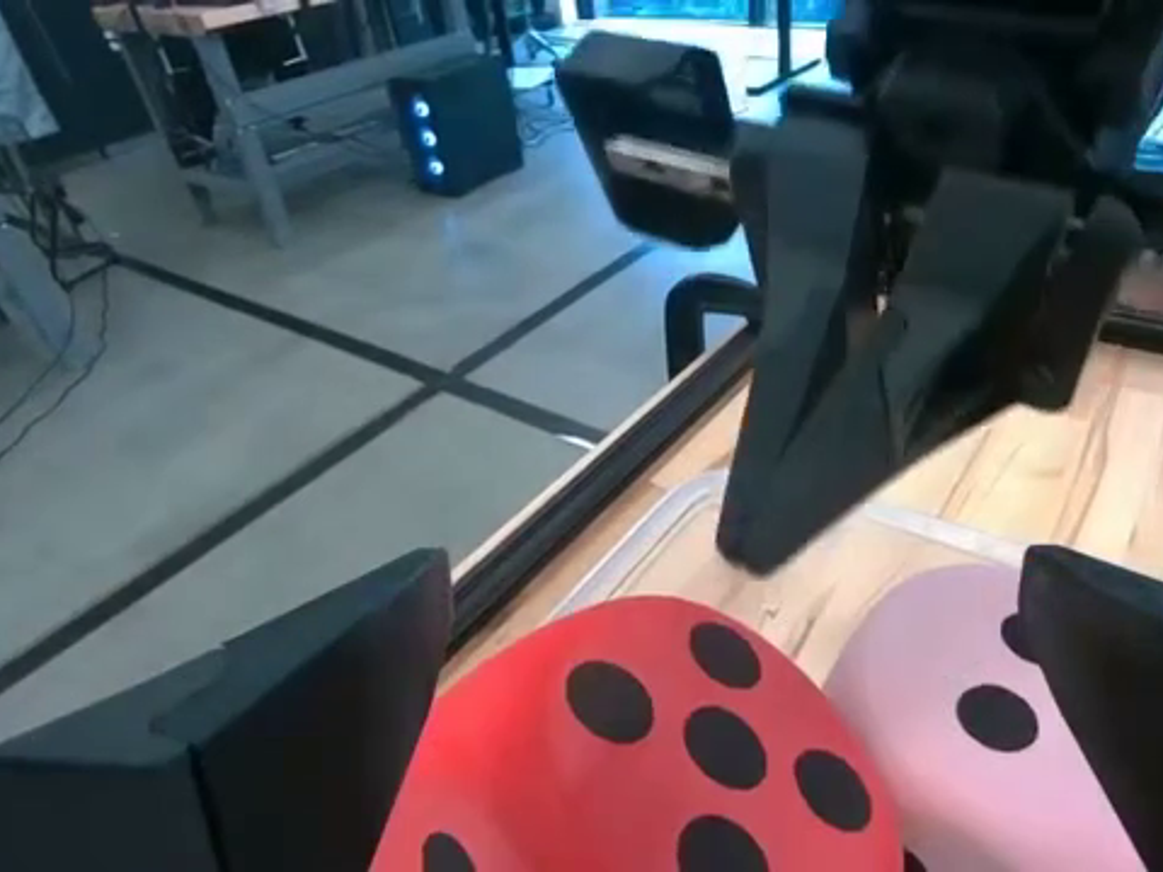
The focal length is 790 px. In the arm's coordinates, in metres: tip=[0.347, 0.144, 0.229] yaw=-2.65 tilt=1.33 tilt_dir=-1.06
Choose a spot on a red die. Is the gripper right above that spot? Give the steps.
Red die: pixel (626, 752)
Going straight down, the gripper lands at: (757, 784)
Gap right in the image ~ -0.021 m
Gap up in the image ~ 0.000 m
Image right, in the arm's axes = (cos(yaw), sin(yaw)) = (cos(-2.65), sin(-2.65)) = (-0.882, -0.472)
Image up, in the arm's axes = (-sin(yaw), cos(yaw)) = (0.472, -0.882)
Move = gap right * image right + gap up * image up = -0.021 * (-0.882, -0.472) + 0.000 * (0.472, -0.882) = (0.019, 0.010) m
Goal = tip + move = (0.347, 0.144) + (0.019, 0.010) = (0.366, 0.154) m
Distance to move = sqrt(0.019**2 + 0.010**2) = 0.021 m
Lined up (within 0.02 m)? 0.021 >= 0.02, so no
